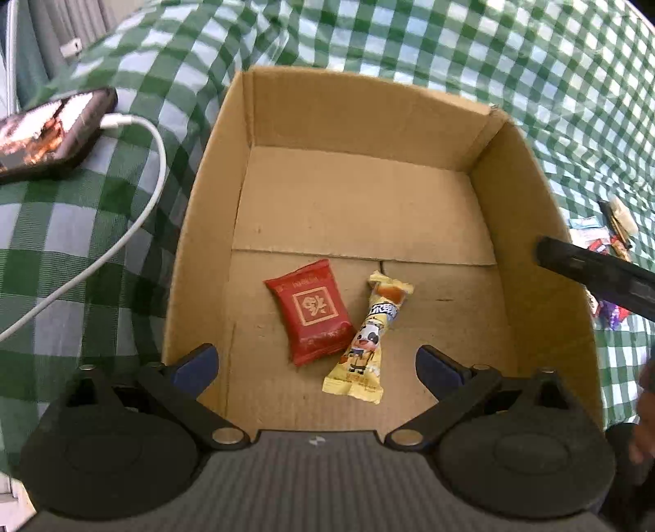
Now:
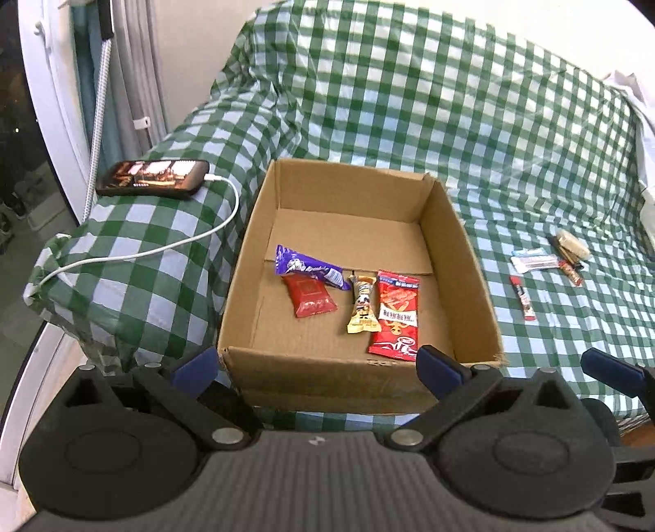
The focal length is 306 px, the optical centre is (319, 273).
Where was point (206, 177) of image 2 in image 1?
[104, 122]
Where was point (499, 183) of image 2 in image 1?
[547, 123]
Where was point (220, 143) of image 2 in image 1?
[150, 53]
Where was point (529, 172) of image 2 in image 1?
[581, 115]
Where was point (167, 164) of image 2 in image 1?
[53, 110]
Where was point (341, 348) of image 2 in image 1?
[371, 411]
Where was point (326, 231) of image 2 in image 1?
[335, 185]
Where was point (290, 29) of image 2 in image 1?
out of view
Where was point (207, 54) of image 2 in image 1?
out of view
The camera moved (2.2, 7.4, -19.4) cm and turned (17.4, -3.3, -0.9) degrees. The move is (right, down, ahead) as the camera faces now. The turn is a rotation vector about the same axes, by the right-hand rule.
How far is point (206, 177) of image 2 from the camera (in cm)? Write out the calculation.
In image 1: (104, 122)
Lens distortion: too large to triangulate
Depth by eye: about 35.9 cm
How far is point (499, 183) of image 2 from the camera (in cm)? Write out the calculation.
In image 1: (547, 123)
Lens distortion: too large to triangulate
Depth by eye: about 66.4 cm
